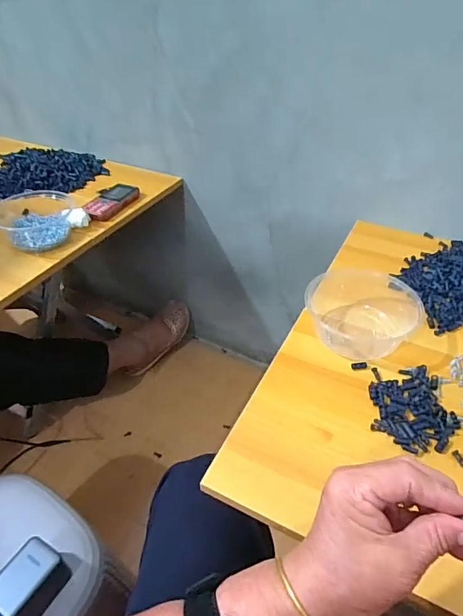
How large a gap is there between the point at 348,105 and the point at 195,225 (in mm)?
428

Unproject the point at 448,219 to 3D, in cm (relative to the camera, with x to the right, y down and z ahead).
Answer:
(36.2, -14.8, 70.2)

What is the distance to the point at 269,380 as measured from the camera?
0.492 metres

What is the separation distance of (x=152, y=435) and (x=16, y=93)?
2.937 feet

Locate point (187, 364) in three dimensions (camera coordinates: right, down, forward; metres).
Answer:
(-0.119, 0.152, 1.132)

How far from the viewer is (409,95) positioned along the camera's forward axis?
635 millimetres

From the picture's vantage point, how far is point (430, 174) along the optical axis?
68.1cm

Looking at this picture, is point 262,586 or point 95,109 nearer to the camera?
point 262,586

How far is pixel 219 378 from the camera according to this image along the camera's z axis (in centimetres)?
114.0

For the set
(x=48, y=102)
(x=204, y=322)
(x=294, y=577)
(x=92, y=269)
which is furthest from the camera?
(x=92, y=269)

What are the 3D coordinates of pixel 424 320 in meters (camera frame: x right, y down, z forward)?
(0.260, 0.017, 0.566)

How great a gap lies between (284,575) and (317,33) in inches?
28.11

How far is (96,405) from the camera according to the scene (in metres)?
1.019

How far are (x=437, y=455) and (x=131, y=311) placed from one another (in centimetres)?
104.2

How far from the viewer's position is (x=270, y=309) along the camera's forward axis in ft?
3.372

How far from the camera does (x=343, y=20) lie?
62.1cm

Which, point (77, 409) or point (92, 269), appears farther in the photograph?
point (92, 269)

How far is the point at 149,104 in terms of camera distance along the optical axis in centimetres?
85.1

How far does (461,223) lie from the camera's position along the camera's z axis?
0.694m

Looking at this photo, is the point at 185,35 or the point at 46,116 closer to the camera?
the point at 185,35

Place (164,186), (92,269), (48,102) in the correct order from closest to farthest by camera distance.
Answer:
(164,186), (48,102), (92,269)

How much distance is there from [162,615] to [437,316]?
48.9 cm

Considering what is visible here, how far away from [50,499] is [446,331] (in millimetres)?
575
